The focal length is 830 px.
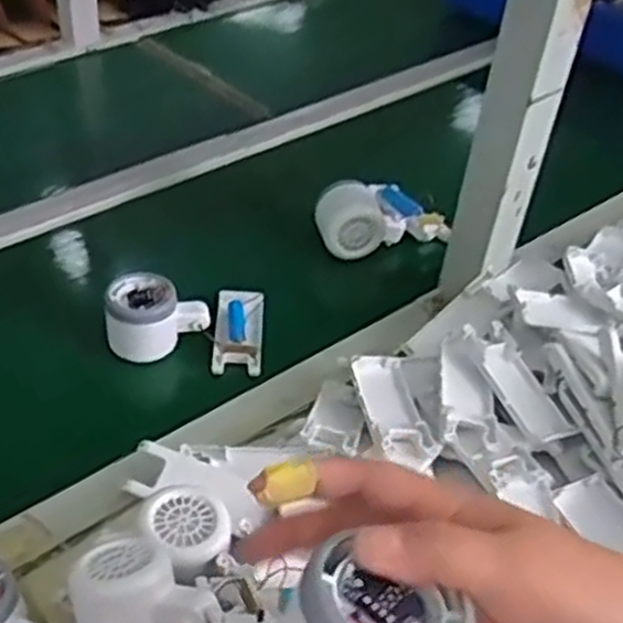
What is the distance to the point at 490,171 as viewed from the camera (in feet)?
2.250

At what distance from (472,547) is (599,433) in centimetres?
33.9

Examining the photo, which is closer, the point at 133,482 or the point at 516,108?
the point at 133,482

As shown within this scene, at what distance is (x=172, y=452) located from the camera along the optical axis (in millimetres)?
552

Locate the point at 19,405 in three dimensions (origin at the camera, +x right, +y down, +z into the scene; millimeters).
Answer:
(-239, 76, 654)

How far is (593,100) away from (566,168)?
0.094 m

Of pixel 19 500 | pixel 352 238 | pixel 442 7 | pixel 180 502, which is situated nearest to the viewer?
pixel 180 502

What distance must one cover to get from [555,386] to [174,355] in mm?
296

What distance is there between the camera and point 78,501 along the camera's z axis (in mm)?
544

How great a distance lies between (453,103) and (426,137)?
0.039 meters

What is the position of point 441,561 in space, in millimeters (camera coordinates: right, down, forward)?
(44, 85, 279)

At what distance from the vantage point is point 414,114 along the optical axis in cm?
82.0

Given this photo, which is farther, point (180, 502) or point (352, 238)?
point (352, 238)

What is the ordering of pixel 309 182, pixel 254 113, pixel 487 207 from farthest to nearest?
pixel 254 113 > pixel 309 182 > pixel 487 207

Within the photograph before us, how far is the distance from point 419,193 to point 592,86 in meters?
0.403

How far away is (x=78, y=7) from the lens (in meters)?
1.062

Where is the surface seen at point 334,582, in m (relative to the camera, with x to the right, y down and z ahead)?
(0.008, 0.092, 0.275)

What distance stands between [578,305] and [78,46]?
29.04 inches

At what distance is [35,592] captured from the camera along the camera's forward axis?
0.485 m

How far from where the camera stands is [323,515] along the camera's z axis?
33.0 centimetres

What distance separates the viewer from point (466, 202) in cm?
71.2

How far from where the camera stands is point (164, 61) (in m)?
1.105
